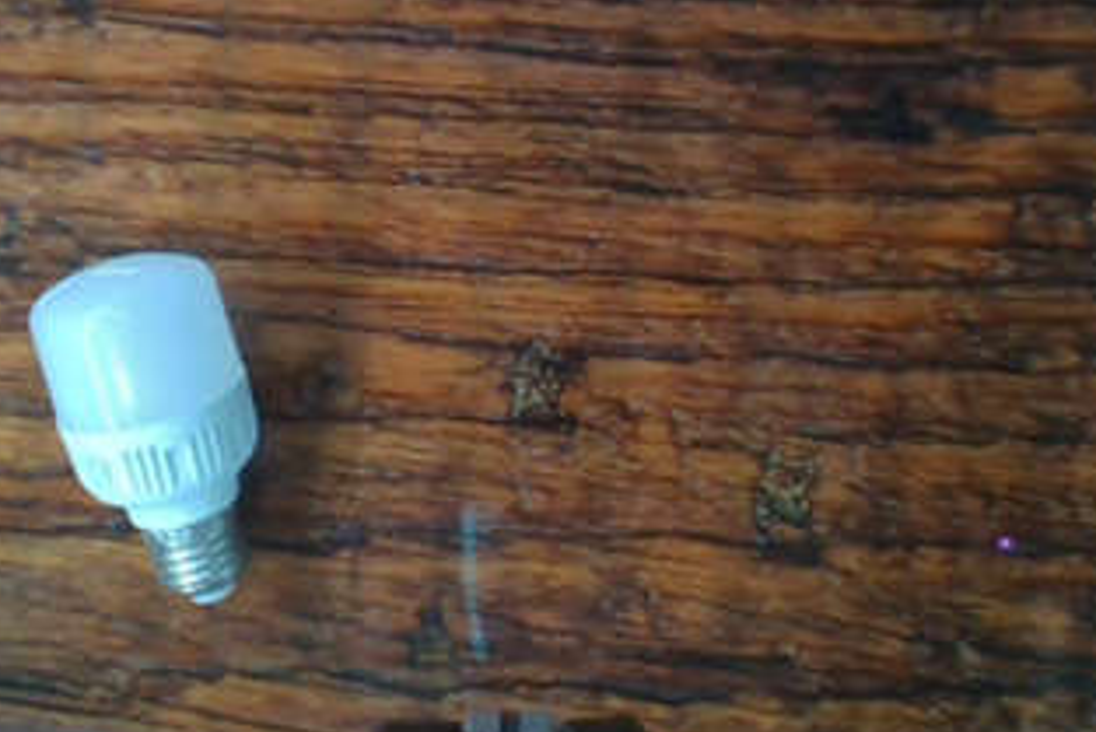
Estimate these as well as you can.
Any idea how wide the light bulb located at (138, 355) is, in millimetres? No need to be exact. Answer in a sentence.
The width of the light bulb located at (138, 355) is 47 mm.
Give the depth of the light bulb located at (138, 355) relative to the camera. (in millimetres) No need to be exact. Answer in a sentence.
The light bulb located at (138, 355) is at a depth of 397 mm.
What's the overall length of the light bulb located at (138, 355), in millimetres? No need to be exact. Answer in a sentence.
The estimated length of the light bulb located at (138, 355) is 97 mm.
